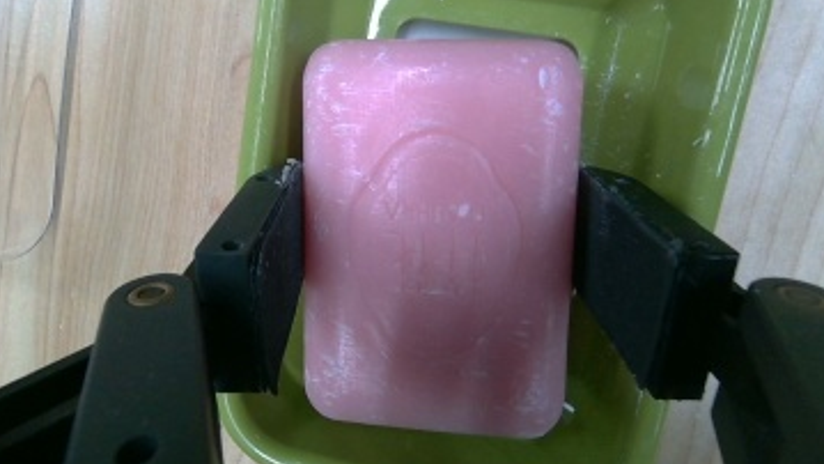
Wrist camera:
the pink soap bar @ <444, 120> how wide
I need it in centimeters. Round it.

4 centimeters wide.

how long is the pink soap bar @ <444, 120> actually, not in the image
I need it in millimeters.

About 63 millimeters, I think.

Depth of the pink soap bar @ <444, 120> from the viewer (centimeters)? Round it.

The depth is 8 centimeters.

